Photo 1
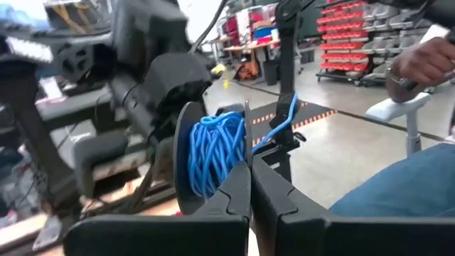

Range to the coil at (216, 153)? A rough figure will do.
Close to 118 millimeters.
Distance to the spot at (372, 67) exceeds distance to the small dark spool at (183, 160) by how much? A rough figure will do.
3053 millimeters more distance.
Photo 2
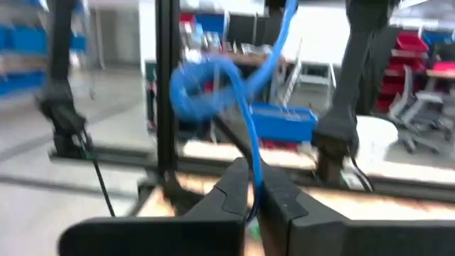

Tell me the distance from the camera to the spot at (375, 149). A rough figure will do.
I'd estimate 1511 millimeters.
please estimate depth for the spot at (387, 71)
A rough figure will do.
About 3744 millimeters from the camera.
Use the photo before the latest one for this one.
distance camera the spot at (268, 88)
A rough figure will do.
Depth: 4154 millimeters.
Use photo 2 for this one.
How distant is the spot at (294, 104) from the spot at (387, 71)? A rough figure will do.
Roughly 1590 millimeters.
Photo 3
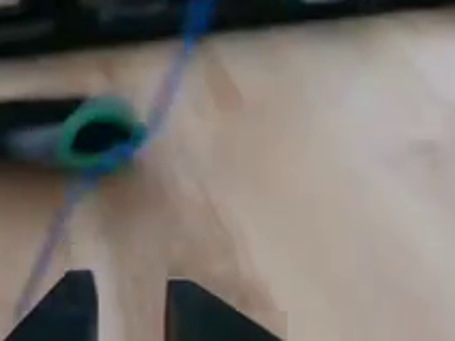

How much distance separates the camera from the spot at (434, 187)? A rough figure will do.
Close to 406 millimeters.
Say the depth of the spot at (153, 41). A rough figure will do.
535 millimeters.
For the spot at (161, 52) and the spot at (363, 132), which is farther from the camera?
It's the spot at (161, 52).
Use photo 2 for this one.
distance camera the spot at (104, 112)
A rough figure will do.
The camera is 3350 millimeters from the spot at (104, 112).
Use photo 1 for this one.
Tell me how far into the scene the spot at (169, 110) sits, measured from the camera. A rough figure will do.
Depth: 219 millimeters.
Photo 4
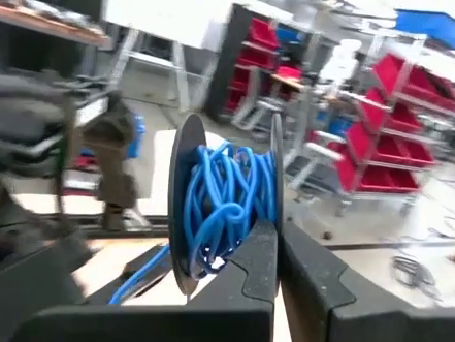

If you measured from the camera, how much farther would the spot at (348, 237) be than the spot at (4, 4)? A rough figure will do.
Something like 815 millimeters.
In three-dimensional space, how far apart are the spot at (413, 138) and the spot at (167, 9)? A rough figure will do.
It comes to 3492 millimeters.
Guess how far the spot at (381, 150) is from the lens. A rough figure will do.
3200 millimeters.
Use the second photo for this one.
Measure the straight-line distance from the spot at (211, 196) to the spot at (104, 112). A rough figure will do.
Straight line: 3754 millimeters.
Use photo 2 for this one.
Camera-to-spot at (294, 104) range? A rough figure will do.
About 4510 millimeters from the camera.
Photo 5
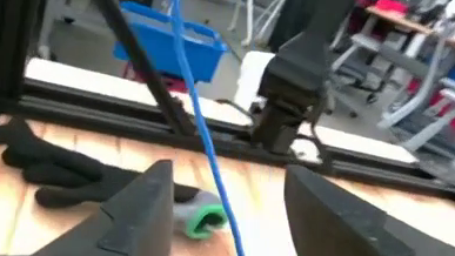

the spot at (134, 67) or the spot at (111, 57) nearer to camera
The spot at (134, 67) is in front.
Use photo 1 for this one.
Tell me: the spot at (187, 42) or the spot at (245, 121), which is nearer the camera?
The spot at (245, 121) is in front.
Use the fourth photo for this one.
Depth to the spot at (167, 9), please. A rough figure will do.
Depth: 4553 millimeters.
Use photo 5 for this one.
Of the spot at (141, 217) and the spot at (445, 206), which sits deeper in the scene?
The spot at (445, 206) is further.
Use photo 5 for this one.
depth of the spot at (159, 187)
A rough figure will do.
About 86 millimeters.
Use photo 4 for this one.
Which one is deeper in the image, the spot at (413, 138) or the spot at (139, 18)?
The spot at (139, 18) is the more distant one.
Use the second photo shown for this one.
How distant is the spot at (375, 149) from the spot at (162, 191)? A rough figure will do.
Roughly 1537 millimeters.
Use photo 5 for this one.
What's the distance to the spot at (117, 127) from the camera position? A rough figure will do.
459 millimeters, roughly.
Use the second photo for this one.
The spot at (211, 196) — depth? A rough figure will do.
68 millimeters.
